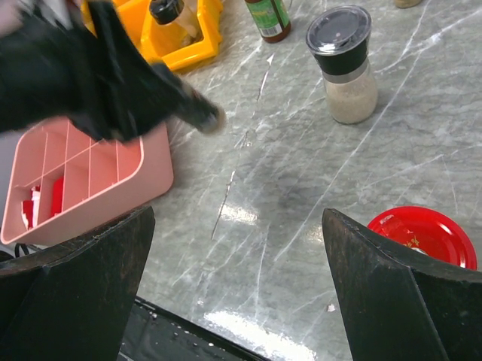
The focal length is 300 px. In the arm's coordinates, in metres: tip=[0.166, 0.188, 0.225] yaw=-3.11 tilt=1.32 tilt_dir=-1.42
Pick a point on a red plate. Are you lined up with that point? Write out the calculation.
Red plate: at (422, 233)
Going straight down, the gripper lands at: (328, 267)
Gap right in the image ≈ 0.087 m
Gap up in the image ≈ 0.000 m
Image right, in the arm's axes = (cos(yaw), sin(yaw)) = (cos(-3.11), sin(-3.11)) = (-1.000, -0.032)
Image up, in the arm's axes = (-sin(yaw), cos(yaw)) = (0.032, -1.000)
Move = gap right * image right + gap up * image up = 0.087 * (-1.000, -0.032) + 0.000 * (0.032, -1.000) = (-0.087, -0.003) m
Goal = tip + move = (0.166, 0.188) + (-0.087, -0.003) = (0.079, 0.185) m
Distance to move = sqrt((-0.087)^2 + (-0.003)^2) = 0.087 m
Lined up (within 0.02 m)? 0.087 >= 0.02, so no
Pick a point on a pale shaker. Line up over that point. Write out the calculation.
Pale shaker: at (346, 68)
Going straight down, the gripper lands at: (328, 267)
Gap right in the image ≈ 0.059 m
Gap up in the image ≈ 0.181 m
Image right, in the arm's axes = (cos(yaw), sin(yaw)) = (cos(-3.11), sin(-3.11)) = (-1.000, -0.032)
Image up, in the arm's axes = (-sin(yaw), cos(yaw)) = (0.032, -1.000)
Move = gap right * image right + gap up * image up = 0.059 * (-1.000, -0.032) + 0.181 * (0.032, -1.000) = (-0.053, -0.183) m
Goal = tip + move = (0.166, 0.188) + (-0.053, -0.183) = (0.113, 0.005) m
Distance to move = sqrt((-0.053)^2 + (-0.183)^2) = 0.191 m
Lined up to begin with (within 0.02 m)? 0.191 >= 0.02, so no
